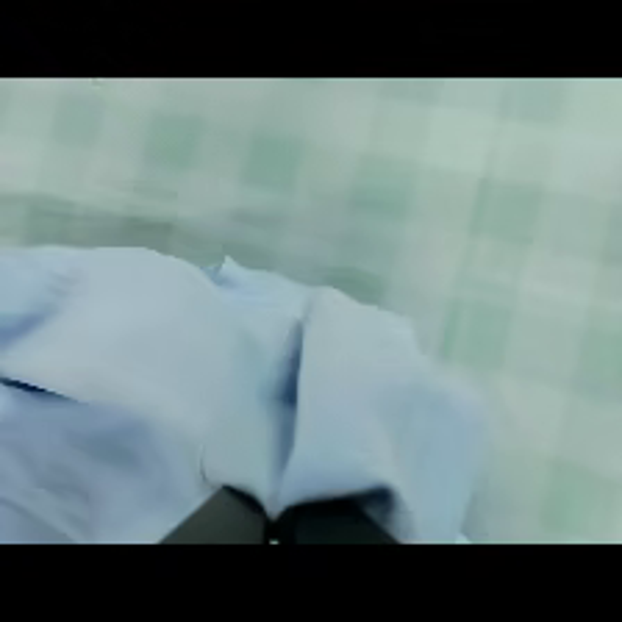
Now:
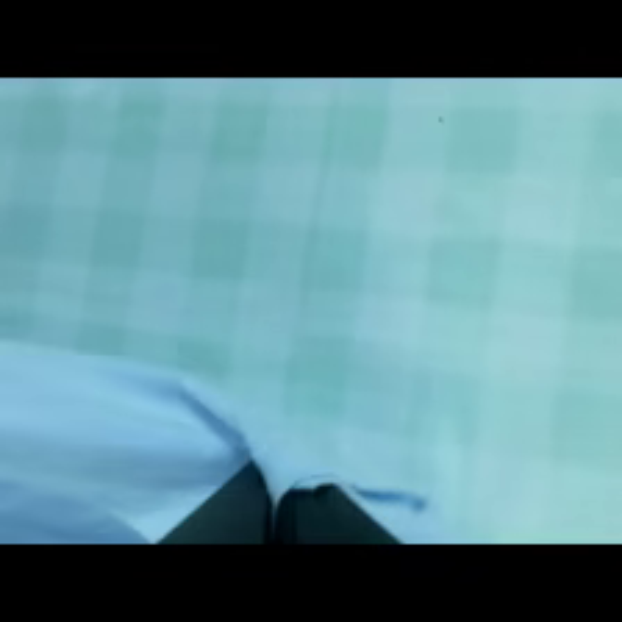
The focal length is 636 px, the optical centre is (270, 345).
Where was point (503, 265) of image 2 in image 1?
out of view
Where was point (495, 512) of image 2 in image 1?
out of view
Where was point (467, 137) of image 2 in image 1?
out of view
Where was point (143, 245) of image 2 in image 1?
[304, 171]
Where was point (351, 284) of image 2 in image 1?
[526, 236]
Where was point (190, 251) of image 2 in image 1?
[355, 183]
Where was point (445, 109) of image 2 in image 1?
out of view
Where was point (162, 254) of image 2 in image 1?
[324, 182]
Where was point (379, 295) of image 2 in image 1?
[555, 251]
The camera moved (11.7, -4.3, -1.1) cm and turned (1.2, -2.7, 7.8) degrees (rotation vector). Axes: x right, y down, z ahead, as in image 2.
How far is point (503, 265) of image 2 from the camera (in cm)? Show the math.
Same point in image 1: out of view, so can't triangulate
Estimated depth ≈ 37.3 cm
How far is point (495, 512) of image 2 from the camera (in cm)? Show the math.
Same point in image 1: out of view, so can't triangulate
Estimated depth ≈ 36.2 cm
